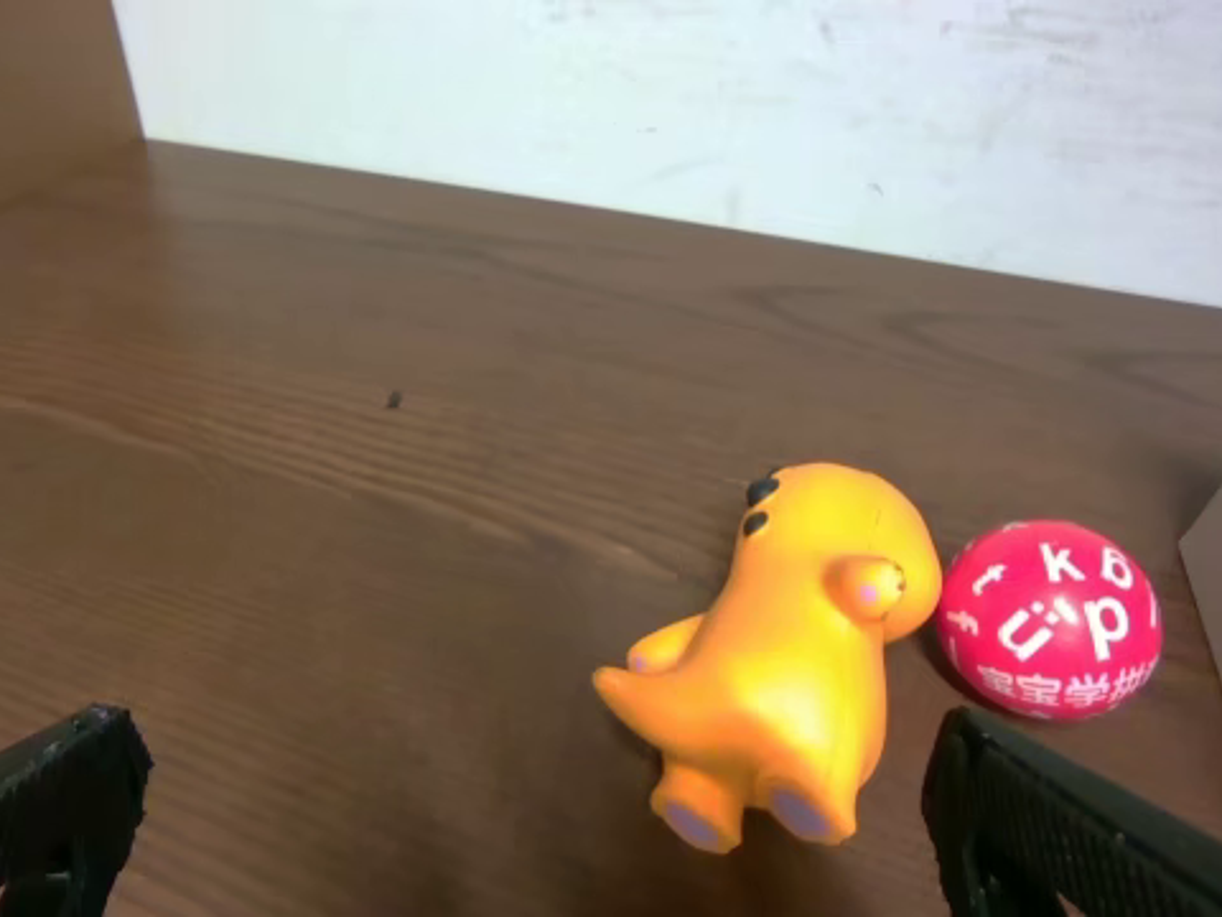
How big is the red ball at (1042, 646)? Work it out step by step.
Real span ≈ 6.1 cm
Edge pixels: (1020, 713), (1081, 529)
Apparent span = sqrt((1081 - 1020)^2 + (713 - 529)^2) = 194 px
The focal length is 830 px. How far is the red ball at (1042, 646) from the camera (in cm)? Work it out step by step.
Depth = focal length * real span / apparent span = 830 * 6.1 / 194 = 26.1 cm
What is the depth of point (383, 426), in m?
0.393
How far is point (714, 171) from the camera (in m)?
0.570
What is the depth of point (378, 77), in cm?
60.7
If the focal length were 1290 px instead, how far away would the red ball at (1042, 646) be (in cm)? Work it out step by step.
Depth = focal length * real span / apparent span = 1290 * 6.1 / 194 = 40.6 cm
